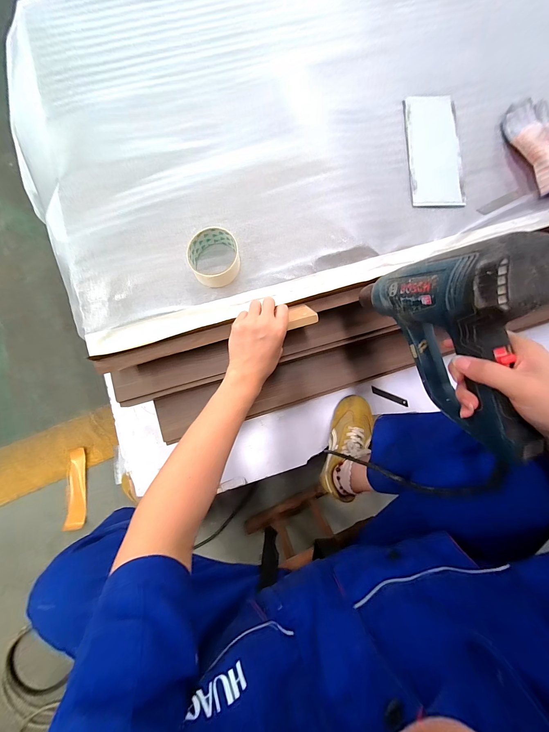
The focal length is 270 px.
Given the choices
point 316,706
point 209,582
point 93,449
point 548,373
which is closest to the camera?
point 316,706

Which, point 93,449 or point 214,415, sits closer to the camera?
point 214,415

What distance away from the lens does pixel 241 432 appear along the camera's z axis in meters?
0.65

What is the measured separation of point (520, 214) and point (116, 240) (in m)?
0.72

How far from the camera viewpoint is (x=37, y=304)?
0.89 metres

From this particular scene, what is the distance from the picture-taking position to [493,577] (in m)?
0.24

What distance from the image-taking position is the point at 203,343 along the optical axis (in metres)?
0.45

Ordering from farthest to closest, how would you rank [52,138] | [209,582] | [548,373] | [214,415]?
[52,138]
[209,582]
[214,415]
[548,373]

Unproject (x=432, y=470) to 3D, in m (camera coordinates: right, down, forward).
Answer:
(0.211, 0.140, 0.356)

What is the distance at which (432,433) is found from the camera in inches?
15.51

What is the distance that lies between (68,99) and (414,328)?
0.75 metres

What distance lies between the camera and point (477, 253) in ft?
0.72

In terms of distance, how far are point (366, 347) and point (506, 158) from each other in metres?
0.43

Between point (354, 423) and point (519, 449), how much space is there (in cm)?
39.3

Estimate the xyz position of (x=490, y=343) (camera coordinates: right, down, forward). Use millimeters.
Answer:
(198, -21, 244)

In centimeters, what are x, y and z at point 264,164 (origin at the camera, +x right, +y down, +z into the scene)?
(-1.8, -36.0, 47.5)

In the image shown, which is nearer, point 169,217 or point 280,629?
point 280,629

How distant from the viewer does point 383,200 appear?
48.1cm

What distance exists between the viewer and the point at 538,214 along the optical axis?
482 millimetres

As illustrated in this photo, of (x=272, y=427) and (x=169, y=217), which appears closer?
(x=169, y=217)

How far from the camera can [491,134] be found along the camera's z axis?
20.62 inches

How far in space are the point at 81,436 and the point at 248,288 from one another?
0.75 m

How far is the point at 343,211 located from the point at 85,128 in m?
0.51
